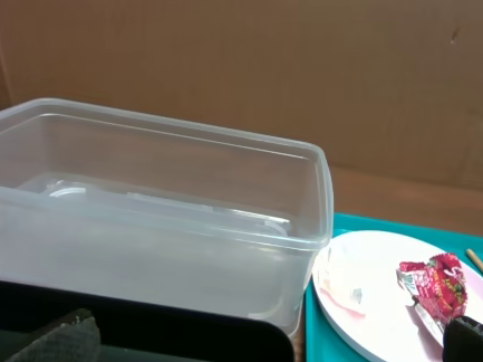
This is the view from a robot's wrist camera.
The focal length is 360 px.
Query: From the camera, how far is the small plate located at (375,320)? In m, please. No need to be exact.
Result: 0.32 m
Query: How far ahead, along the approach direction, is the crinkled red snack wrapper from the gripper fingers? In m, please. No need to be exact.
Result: 0.20 m
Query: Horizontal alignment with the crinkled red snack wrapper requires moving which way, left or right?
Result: right
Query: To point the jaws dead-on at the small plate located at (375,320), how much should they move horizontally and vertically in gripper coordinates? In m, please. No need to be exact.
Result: 0.09 m to the right / 0.16 m down
